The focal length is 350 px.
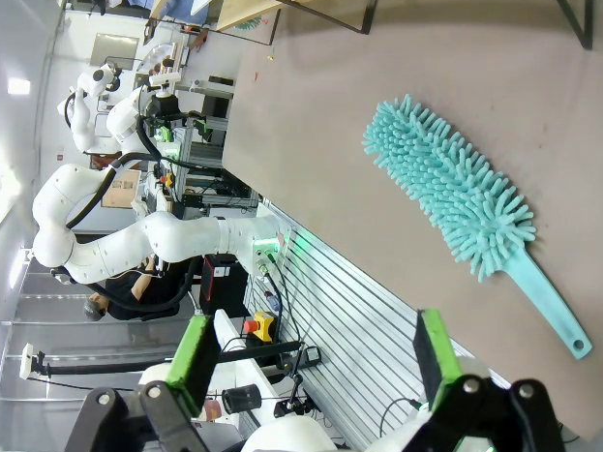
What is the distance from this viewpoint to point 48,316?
351.5 centimetres

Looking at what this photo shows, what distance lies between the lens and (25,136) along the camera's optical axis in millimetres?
3999

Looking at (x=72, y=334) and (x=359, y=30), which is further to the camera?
(x=72, y=334)

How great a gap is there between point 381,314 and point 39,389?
395.4 cm

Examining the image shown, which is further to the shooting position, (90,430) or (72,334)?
(72,334)

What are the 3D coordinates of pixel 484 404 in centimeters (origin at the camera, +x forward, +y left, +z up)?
(8.4, -5.4, -5.2)

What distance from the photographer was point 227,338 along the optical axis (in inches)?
45.74

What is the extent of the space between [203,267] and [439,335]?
2.58 m

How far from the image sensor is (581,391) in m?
0.26

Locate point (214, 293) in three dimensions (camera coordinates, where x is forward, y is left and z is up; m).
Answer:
(2.381, 0.613, -0.475)

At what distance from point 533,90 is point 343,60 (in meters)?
0.39

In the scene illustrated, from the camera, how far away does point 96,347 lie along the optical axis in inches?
136.99

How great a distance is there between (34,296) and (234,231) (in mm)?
4394

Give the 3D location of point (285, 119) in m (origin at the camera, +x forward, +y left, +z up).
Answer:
(0.800, 0.039, 0.251)

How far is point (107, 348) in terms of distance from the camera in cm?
355.9

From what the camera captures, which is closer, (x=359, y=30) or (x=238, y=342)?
(x=359, y=30)

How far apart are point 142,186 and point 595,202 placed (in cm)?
346.4

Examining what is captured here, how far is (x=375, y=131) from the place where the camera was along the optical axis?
0.50 m

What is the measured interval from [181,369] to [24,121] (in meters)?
5.73

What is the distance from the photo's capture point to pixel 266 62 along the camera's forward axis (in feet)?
2.94

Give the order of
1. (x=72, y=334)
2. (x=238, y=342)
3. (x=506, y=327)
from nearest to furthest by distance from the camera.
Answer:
1. (x=506, y=327)
2. (x=238, y=342)
3. (x=72, y=334)

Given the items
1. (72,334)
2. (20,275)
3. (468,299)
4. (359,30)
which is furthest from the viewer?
(20,275)

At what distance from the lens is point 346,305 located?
2.690ft
